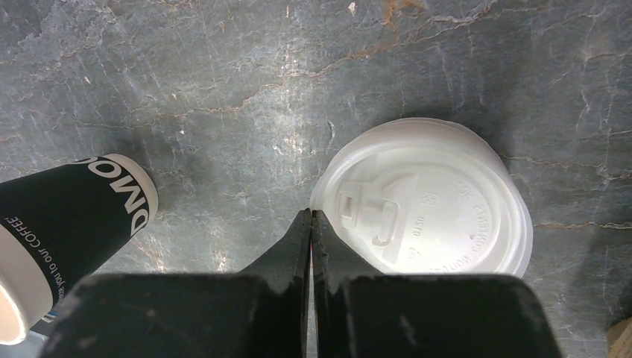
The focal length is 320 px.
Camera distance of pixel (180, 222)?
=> About 0.256 m.
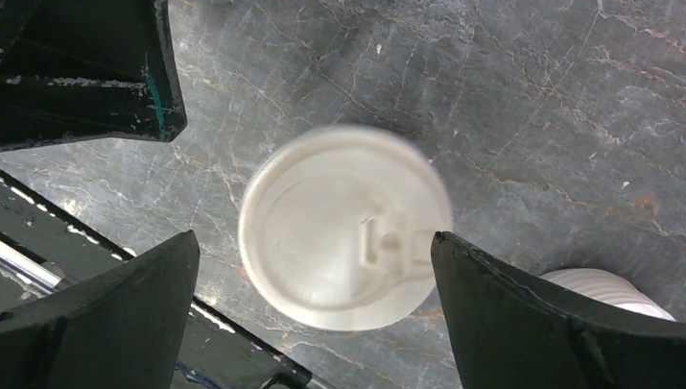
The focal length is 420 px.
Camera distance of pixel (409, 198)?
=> About 0.163 m.
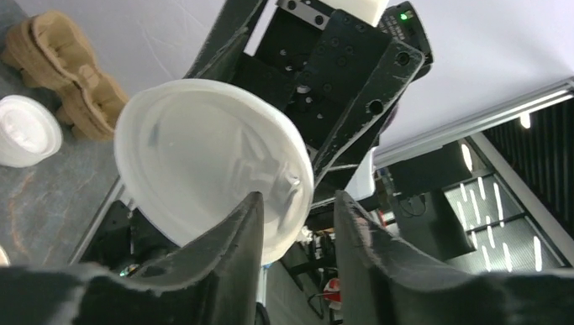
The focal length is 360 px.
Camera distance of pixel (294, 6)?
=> About 0.227 m.
